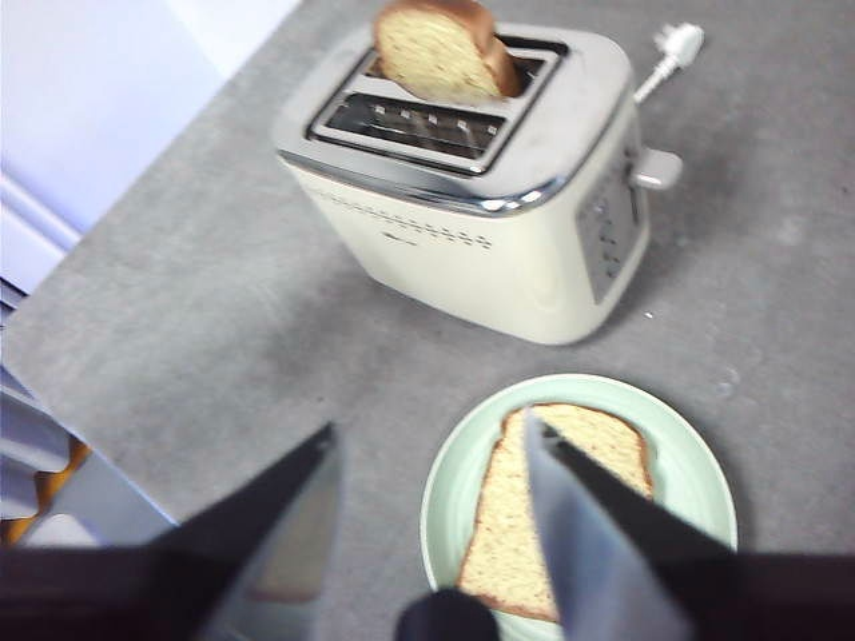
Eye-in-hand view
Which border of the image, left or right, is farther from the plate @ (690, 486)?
Left.
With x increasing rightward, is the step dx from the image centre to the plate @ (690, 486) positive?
Yes.
